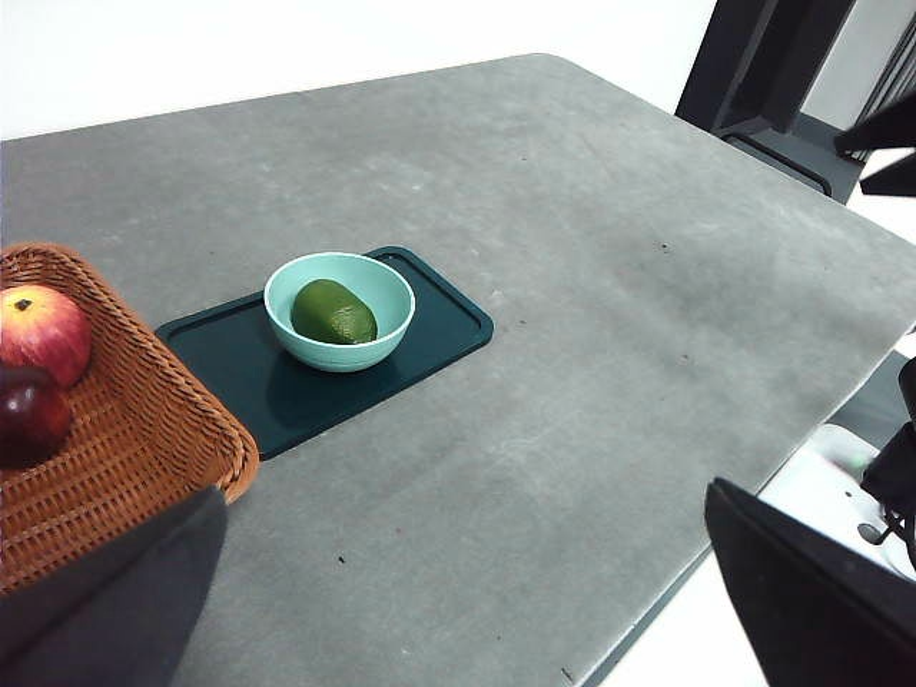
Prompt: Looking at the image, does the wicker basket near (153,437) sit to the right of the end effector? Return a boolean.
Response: false

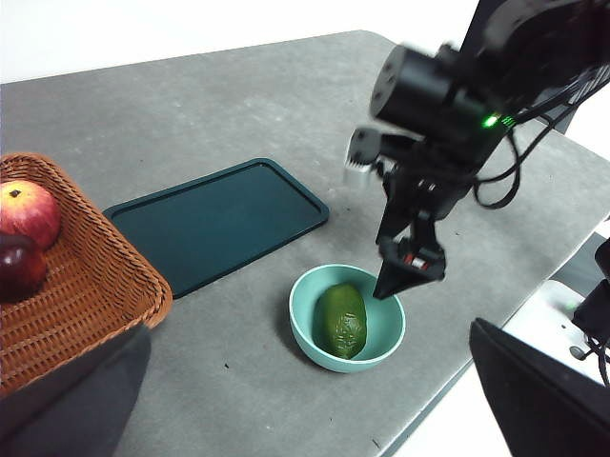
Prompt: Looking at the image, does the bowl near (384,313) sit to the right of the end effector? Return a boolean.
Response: true

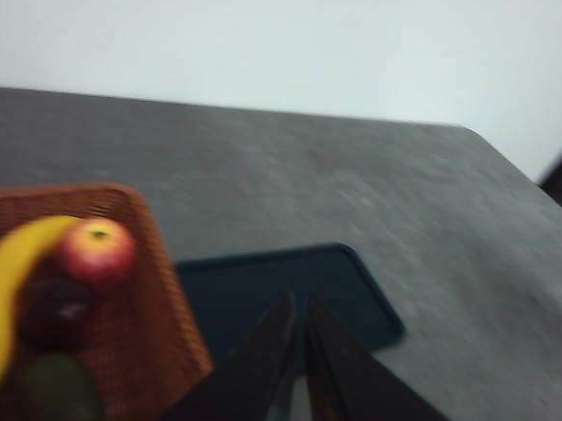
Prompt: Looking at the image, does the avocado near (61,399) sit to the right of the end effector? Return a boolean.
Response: false

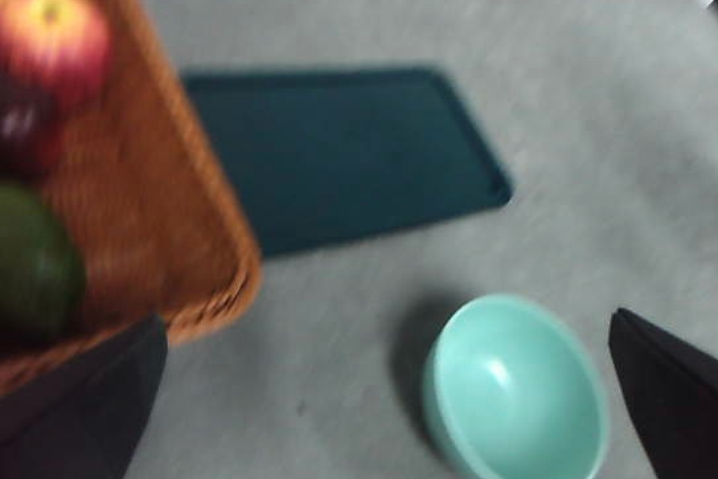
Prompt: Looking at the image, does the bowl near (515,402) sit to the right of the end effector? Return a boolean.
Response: true

